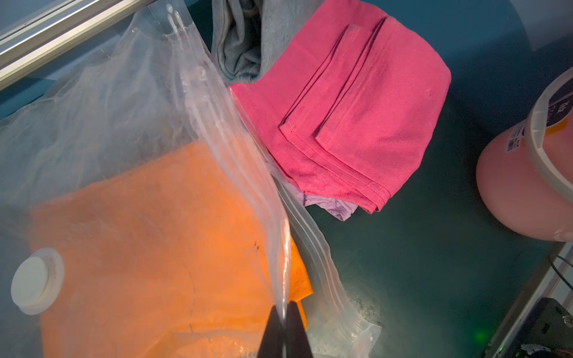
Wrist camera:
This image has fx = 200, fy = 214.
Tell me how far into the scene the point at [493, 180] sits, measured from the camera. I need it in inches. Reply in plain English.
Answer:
Depth: 11.6 inches.
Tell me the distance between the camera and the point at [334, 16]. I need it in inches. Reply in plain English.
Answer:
Approximately 12.1 inches.
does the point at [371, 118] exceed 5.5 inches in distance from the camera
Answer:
Yes.
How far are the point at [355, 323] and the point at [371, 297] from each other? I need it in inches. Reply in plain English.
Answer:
It comes to 1.6 inches.
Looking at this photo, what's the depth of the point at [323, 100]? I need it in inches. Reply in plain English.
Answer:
Roughly 11.7 inches from the viewpoint.
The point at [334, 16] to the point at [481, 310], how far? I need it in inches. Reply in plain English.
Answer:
Estimated: 18.4 inches.
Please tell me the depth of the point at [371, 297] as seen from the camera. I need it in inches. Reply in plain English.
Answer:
That's 11.3 inches.
